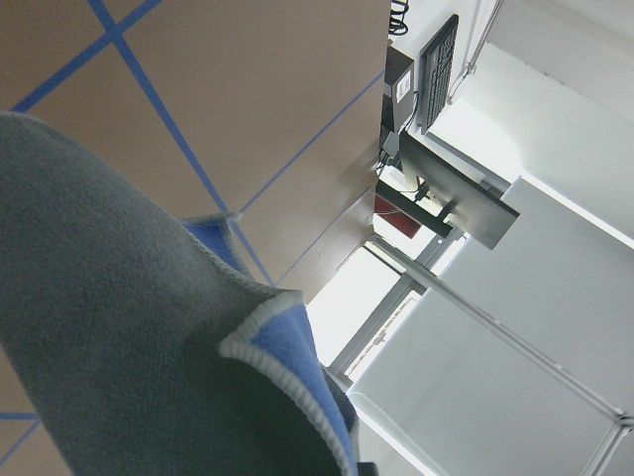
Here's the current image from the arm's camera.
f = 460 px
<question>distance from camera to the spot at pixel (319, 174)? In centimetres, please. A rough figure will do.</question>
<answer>92</answer>
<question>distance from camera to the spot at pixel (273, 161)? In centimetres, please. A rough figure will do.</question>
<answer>74</answer>
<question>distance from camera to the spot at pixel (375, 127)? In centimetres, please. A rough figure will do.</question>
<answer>100</answer>
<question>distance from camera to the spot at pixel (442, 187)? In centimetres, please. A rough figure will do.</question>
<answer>115</answer>
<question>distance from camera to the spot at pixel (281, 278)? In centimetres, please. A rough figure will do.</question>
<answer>115</answer>
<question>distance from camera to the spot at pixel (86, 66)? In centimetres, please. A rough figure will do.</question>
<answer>39</answer>
